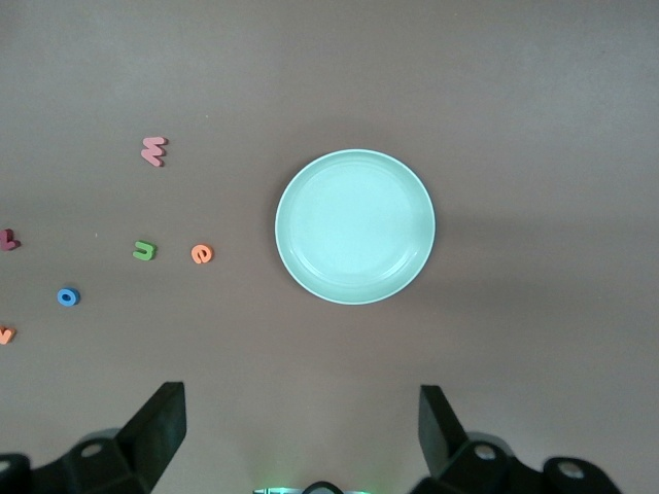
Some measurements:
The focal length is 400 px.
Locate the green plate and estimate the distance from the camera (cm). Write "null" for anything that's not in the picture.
355,227, 51.6 cm
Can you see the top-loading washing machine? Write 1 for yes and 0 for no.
0
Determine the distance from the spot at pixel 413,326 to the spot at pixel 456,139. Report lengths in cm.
about 26.0 cm
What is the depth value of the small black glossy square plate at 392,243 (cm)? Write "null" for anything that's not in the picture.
null
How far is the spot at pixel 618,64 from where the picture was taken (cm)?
about 46.8 cm
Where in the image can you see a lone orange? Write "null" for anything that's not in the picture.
null
